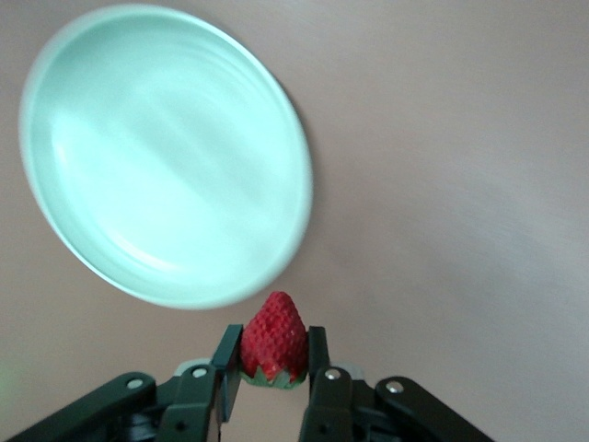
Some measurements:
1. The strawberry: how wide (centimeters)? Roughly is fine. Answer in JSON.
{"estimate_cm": 3}
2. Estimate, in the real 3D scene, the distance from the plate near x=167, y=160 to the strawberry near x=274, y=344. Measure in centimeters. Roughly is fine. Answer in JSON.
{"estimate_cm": 17}
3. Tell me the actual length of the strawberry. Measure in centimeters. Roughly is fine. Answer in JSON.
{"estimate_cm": 4}
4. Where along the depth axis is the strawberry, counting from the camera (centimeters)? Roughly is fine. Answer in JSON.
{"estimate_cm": 14}
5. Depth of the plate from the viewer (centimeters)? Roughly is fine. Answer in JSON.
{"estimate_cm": 26}
